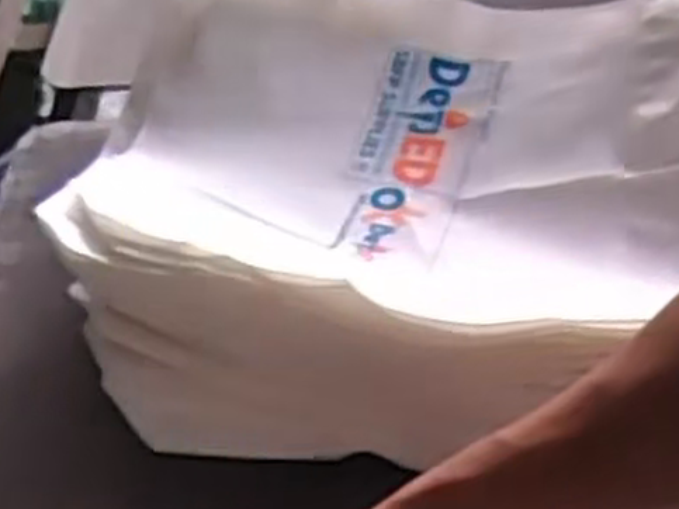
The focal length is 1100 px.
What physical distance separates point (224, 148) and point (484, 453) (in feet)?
1.22

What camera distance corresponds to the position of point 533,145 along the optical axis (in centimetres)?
77.0

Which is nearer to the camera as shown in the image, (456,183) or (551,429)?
(551,429)

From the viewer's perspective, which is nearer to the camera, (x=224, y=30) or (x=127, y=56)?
(x=224, y=30)

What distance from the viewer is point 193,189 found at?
30.36 inches

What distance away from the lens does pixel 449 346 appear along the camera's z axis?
65.7cm

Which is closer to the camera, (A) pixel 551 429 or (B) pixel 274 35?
(A) pixel 551 429

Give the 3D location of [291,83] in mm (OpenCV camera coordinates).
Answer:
(-36, -128, 827)

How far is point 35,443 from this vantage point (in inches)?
30.46

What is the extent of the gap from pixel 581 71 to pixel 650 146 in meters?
0.09

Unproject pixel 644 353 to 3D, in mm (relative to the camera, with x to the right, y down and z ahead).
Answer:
(133, 43, 474)

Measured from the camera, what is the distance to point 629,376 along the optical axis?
0.48 metres

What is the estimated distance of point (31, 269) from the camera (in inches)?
34.20

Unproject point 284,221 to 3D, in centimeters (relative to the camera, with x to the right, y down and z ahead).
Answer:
(-3.7, -2.3, 75.1)

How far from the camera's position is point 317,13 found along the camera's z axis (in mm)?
826

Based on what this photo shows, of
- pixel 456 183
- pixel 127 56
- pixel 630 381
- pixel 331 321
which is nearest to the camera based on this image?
pixel 630 381

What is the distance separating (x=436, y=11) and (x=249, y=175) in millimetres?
196

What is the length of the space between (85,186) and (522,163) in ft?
0.99

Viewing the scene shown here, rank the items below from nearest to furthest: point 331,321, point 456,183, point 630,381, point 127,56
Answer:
point 630,381, point 331,321, point 456,183, point 127,56

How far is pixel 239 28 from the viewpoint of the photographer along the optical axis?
82.6 centimetres

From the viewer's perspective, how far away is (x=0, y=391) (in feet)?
2.64

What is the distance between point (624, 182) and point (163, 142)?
33.1 centimetres

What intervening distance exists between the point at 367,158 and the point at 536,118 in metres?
0.12
